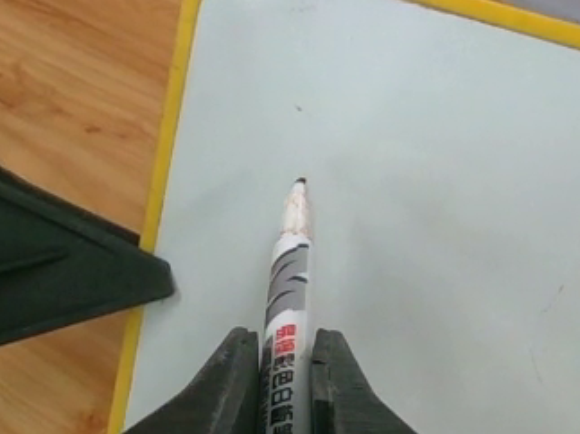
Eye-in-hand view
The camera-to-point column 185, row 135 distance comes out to 0.24 m.
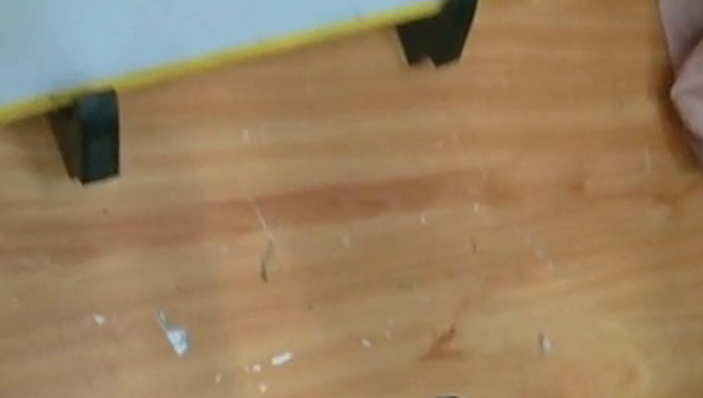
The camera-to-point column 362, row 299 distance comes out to 0.33 m.
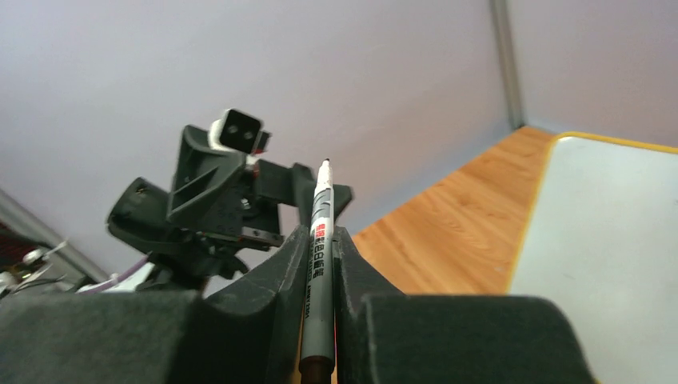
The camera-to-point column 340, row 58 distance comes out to 0.69 m.
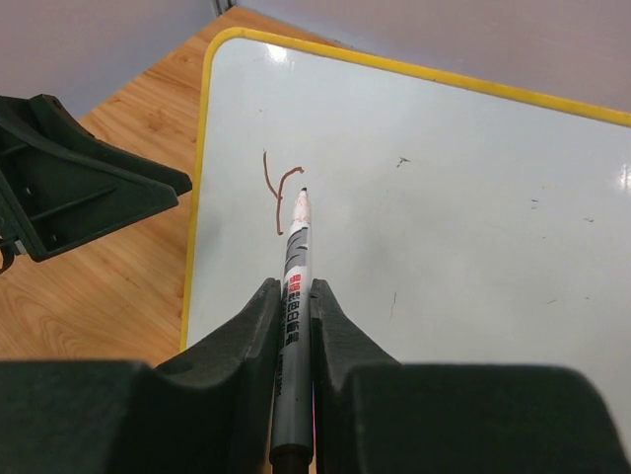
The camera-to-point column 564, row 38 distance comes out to 0.47 m.
